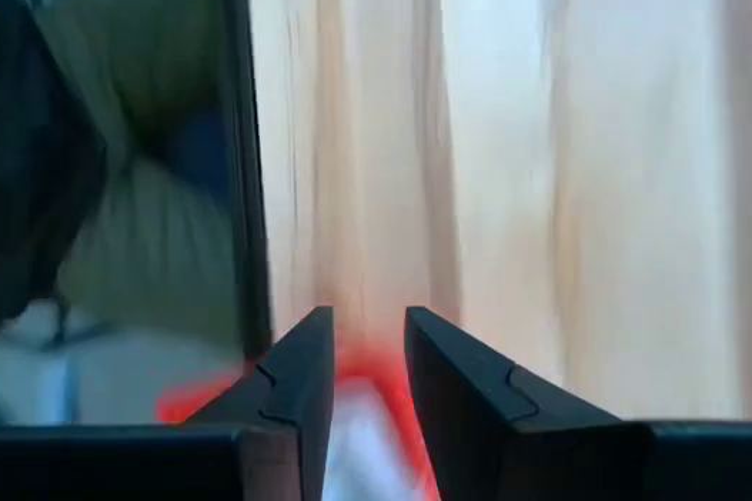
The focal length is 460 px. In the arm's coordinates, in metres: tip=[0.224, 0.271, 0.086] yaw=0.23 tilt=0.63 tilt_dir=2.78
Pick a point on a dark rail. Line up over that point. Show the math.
Dark rail: pixel (243, 157)
Going straight down, the gripper lands at: (472, 287)
Offset right in the image ≈ -0.109 m
Offset up in the image ≈ 0.058 m
Image right, in the arm's axes = (cos(yaw), sin(yaw)) = (cos(0.23), sin(0.23)) = (0.974, 0.228)
Image up, in the arm's axes = (-sin(yaw), cos(yaw)) = (-0.228, 0.974)
Move = offset right * image right + offset up * image up = -0.109 * (0.974, 0.228) + 0.058 * (-0.228, 0.974) = (-0.119, 0.032) m
Target = tip + move = (0.224, 0.271) + (-0.119, 0.032) = (0.105, 0.303) m
Length of the move = sqrt((-0.119)^2 + 0.032^2) = 0.123 m
Lined up to begin with (within 0.02 m)? 0.123 >= 0.02, so no
